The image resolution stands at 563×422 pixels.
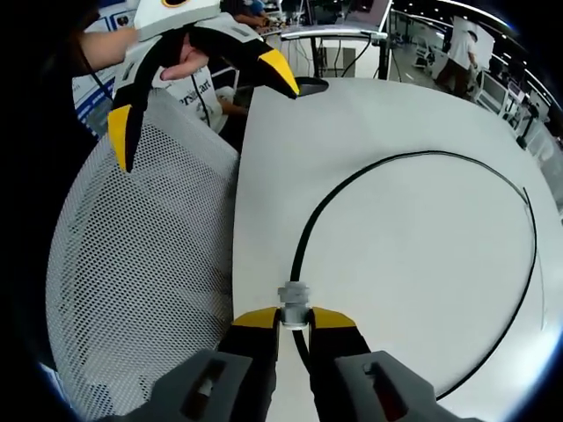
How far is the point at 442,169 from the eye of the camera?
20.9 centimetres

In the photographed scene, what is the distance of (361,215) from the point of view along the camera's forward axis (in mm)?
194

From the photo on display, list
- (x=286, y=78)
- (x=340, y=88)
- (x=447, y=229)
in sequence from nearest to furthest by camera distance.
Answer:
(x=286, y=78), (x=447, y=229), (x=340, y=88)

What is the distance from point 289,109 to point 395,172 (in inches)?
8.85

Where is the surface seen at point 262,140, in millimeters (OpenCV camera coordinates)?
(-41, -125, 275)

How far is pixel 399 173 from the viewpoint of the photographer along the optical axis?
21.4 cm

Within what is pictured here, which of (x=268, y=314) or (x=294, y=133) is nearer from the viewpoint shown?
(x=268, y=314)

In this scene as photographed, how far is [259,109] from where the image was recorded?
1.071ft

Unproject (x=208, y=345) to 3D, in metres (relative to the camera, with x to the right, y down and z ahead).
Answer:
(-0.085, 0.133, 0.151)

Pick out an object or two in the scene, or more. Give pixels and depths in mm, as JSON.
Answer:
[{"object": "gland", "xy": [295, 300], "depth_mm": 110}]

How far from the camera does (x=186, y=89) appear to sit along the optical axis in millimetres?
420

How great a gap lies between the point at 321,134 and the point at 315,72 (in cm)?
134.8

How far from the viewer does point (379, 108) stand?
29.0 centimetres

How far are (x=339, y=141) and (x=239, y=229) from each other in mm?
187

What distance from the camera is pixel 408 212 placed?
187mm

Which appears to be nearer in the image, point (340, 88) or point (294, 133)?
point (294, 133)

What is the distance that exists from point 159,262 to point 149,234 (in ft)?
0.098

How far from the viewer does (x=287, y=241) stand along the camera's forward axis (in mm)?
193
